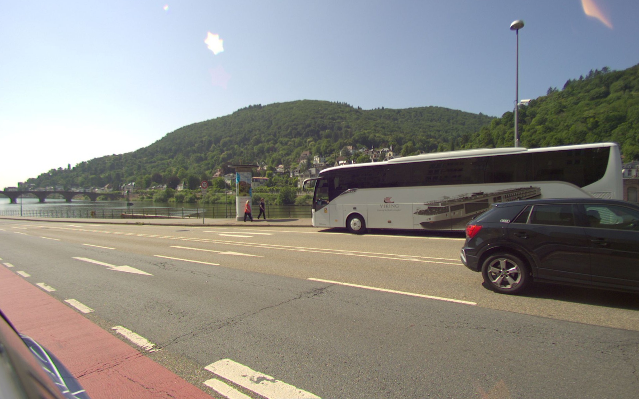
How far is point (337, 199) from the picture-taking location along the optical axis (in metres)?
17.2

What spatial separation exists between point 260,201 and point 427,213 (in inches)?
595

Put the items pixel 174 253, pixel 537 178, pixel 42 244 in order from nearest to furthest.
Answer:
1. pixel 174 253
2. pixel 537 178
3. pixel 42 244

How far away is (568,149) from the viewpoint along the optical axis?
39.8 feet

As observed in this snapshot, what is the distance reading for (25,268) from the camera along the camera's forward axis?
8460 mm

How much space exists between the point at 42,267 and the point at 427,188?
13680 mm

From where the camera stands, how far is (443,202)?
14.4m

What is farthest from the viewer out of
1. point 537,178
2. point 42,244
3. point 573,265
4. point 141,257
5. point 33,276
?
point 42,244

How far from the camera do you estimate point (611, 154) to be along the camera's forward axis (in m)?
11.4

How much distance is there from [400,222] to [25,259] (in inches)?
546

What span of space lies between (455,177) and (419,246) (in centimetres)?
412

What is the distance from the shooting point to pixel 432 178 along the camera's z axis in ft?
48.1

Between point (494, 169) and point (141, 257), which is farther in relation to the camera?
point (494, 169)

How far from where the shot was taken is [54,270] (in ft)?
26.5

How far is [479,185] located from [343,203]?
6353 mm

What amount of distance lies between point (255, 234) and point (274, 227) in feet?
13.2

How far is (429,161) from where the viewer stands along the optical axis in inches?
580

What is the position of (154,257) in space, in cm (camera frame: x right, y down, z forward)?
(-474, 172, 987)

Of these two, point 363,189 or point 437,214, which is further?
point 363,189

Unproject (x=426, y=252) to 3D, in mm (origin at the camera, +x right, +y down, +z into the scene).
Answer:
(3447, 1616, 10208)

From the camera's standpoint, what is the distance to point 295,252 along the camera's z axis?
34.5 feet

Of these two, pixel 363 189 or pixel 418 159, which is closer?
pixel 418 159

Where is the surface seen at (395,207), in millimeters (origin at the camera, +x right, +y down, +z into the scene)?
(3805, 428, 15585)
